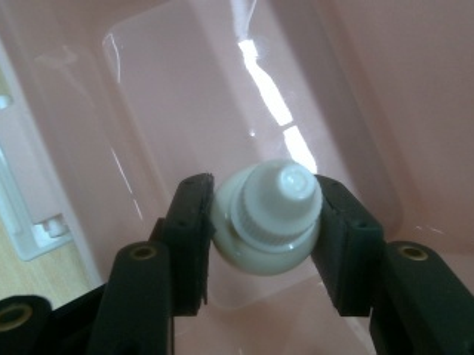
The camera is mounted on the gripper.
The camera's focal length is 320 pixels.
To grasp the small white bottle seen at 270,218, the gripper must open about 2.8 centimetres.
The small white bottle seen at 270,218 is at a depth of 7.5 centimetres.
